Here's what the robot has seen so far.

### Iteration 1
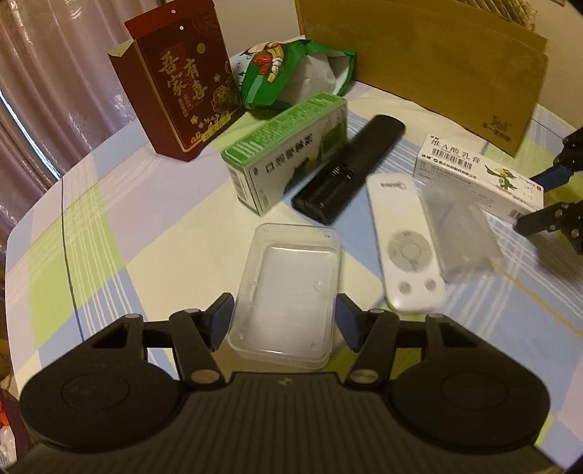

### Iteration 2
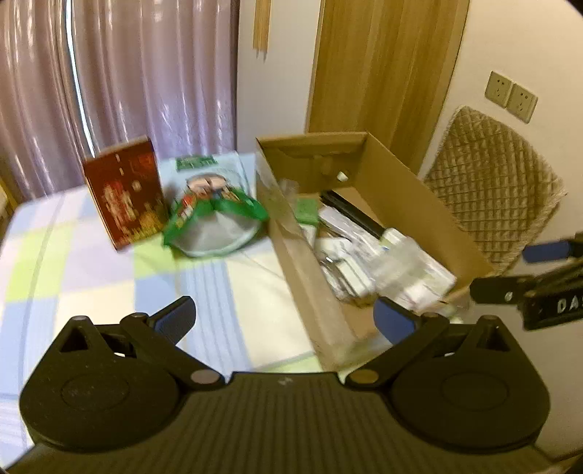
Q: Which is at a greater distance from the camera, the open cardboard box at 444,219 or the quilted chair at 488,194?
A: The quilted chair
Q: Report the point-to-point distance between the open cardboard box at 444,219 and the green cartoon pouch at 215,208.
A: 0.308 m
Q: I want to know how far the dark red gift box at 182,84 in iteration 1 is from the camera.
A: 0.215 m
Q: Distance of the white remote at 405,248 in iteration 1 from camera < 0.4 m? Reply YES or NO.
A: YES
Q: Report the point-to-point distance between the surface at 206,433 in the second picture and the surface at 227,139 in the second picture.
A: 1.453 m
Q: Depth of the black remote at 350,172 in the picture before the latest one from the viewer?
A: 0.207 m
